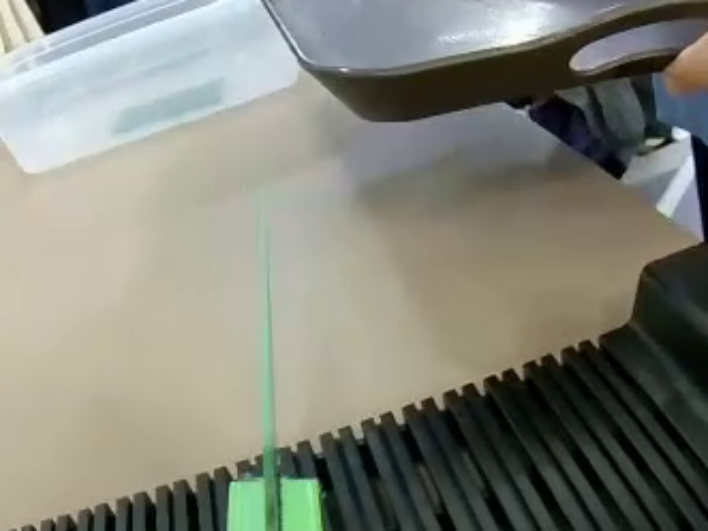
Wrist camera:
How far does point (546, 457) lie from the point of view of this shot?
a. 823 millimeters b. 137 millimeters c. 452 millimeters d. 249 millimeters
d
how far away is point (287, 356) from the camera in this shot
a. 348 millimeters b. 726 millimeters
a
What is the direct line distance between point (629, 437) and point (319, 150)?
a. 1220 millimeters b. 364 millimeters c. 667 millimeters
b
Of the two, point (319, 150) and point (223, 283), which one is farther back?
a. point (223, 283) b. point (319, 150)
b
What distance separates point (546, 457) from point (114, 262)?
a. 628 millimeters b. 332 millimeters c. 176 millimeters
b
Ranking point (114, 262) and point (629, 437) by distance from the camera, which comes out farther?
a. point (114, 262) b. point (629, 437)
a
